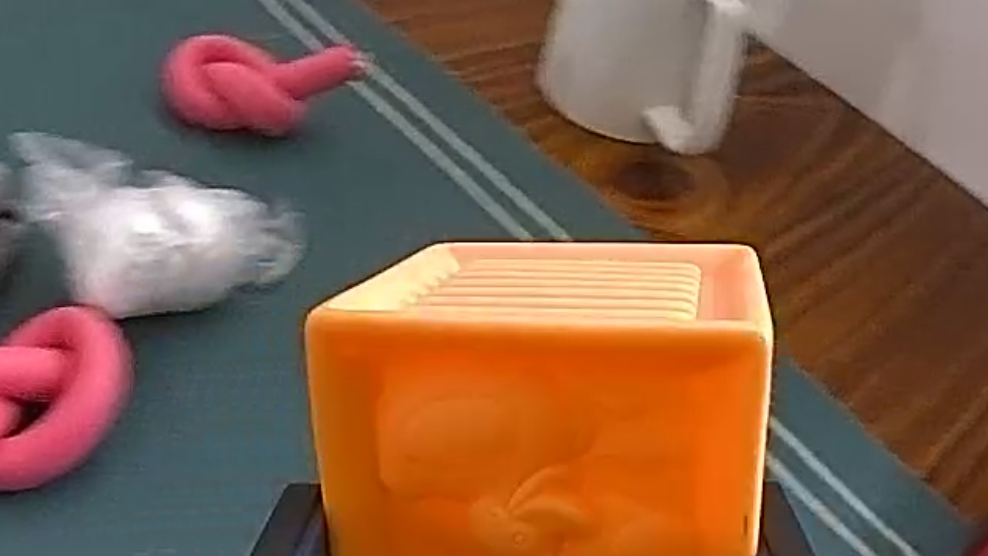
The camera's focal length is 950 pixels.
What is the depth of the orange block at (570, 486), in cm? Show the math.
Physical size: about 4.9 cm
Opposite edges: (321, 486), (760, 486)
Size in the image = 760 - 321 = 439 px
Distance = focal length * physical size / size in the image = 950 * 4.9 / 439 = 10.6 cm
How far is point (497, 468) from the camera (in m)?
0.10
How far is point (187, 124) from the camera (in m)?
0.35
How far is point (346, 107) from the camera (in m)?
0.39
